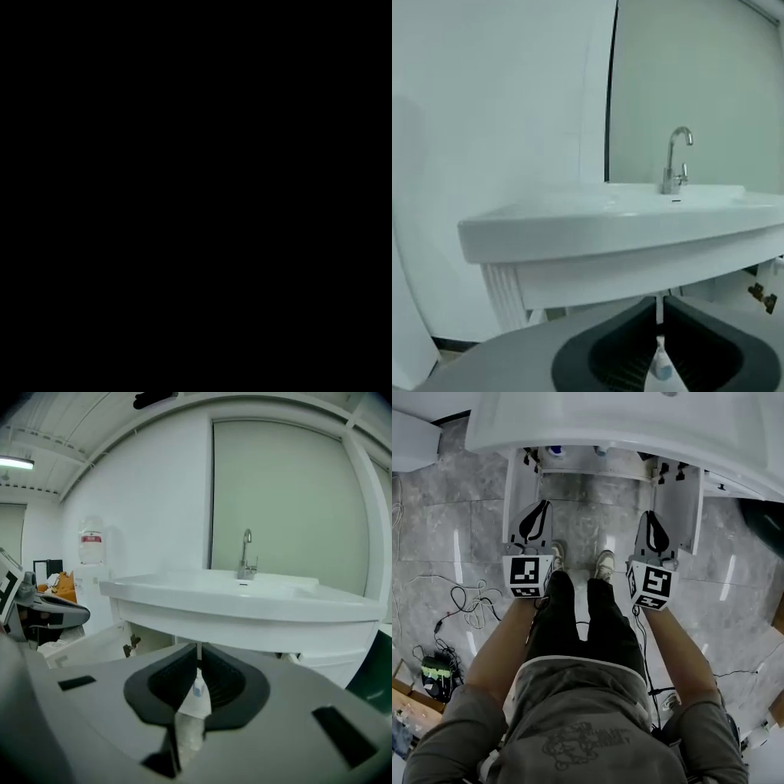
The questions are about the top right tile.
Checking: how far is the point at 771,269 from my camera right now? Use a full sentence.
The camera is separated from the point at 771,269 by 11.3 inches.
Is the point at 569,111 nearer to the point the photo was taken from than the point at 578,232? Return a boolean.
False
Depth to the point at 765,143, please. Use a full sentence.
Relative to the camera, the point at 765,143 sits at a depth of 35.3 inches.
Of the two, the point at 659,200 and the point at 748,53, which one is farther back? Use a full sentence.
Between the point at 659,200 and the point at 748,53, the more distant from the lens is the point at 748,53.
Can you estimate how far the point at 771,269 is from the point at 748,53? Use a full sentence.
From the point at 748,53 to the point at 771,269 it is 62.4 inches.
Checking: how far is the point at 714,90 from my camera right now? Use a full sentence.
From the lens, the point at 714,90 is about 34.0 inches away.
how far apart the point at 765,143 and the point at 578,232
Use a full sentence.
The real-world distance between the point at 765,143 and the point at 578,232 is approximately 59.2 inches.
